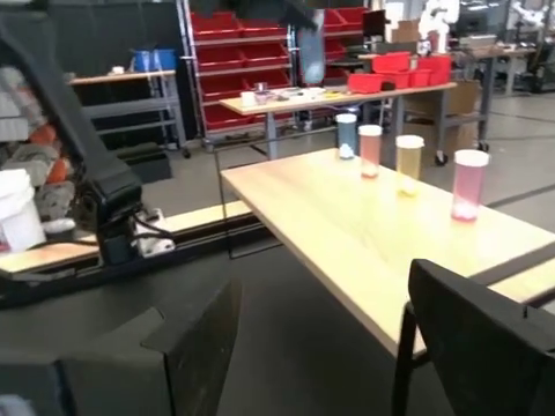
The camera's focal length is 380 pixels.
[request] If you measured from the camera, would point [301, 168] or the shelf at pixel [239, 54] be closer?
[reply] Pretty sure it's point [301, 168].
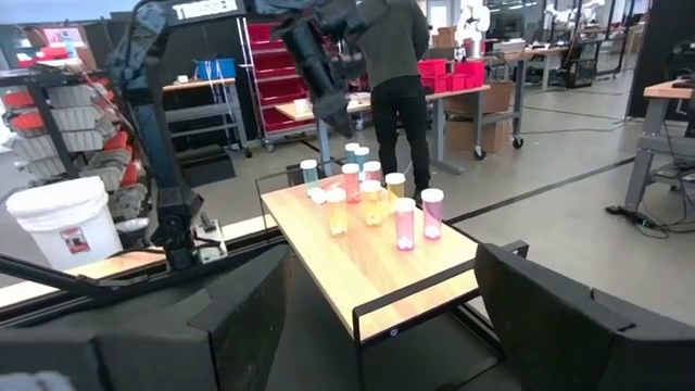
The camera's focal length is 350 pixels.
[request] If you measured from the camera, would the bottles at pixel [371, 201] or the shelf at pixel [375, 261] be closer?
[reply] Pretty sure it's the shelf.
